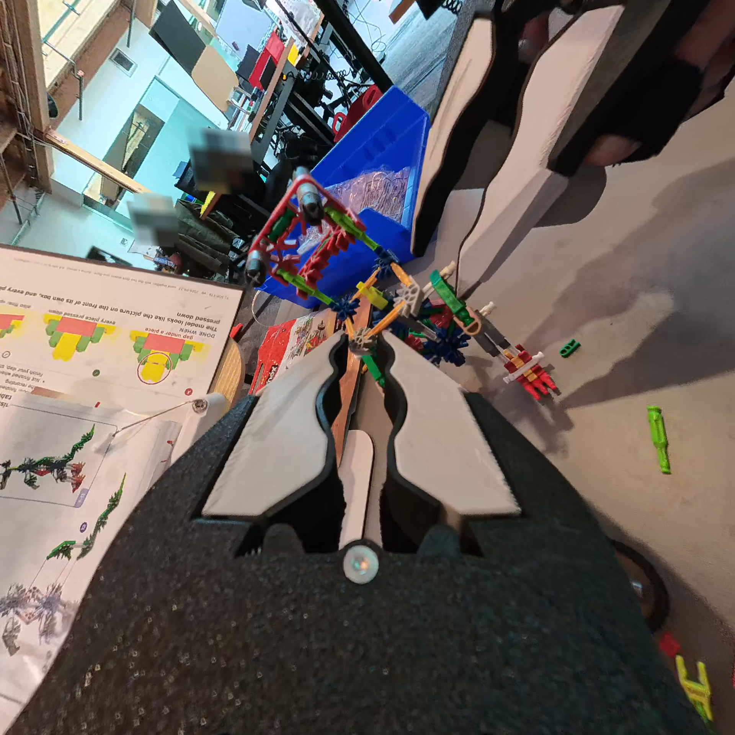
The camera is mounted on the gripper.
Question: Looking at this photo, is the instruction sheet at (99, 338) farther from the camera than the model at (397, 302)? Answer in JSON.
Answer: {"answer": true}

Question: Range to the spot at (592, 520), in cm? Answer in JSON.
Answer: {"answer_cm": 6.2}

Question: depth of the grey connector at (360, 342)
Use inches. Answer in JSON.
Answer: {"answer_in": 5.9}

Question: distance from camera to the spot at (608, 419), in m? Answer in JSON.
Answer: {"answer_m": 0.200}

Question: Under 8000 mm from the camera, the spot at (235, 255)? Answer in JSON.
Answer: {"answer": true}

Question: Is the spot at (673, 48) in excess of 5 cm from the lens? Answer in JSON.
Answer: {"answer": true}

